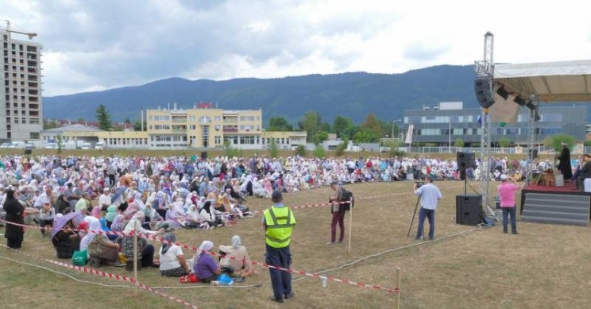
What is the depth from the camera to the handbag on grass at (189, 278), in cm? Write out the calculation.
Opposite edges: (179, 280), (198, 280)
True size across the view ~ 33.1 cm
Size in pixels = 198 - 179 = 19 px
Focal length ~ 460 px
Distance = focal length * true size / size in pixels = 460 * 33.1 / 19 = 801.4 cm
